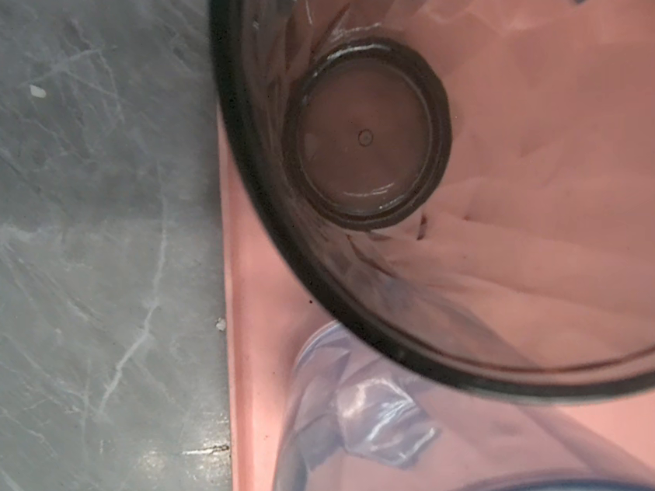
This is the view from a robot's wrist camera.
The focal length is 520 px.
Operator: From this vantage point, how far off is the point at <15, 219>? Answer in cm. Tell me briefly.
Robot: The z-distance from the camera to the point at <15, 219> is 19.0 cm.
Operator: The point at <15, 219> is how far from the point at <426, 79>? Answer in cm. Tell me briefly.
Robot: The distance of the point at <426, 79> from the point at <15, 219> is about 16.0 cm.
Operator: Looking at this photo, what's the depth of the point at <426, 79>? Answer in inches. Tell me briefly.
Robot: The z-distance from the camera to the point at <426, 79> is 7.9 in.
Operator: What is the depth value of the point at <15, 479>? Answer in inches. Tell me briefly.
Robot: From the viewpoint of this photo, the point at <15, 479> is 7.8 in away.
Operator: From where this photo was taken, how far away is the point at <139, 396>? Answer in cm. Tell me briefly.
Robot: Measured from the camera, the point at <139, 396> is 20.1 cm away.
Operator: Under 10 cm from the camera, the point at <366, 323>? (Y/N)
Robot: Y.
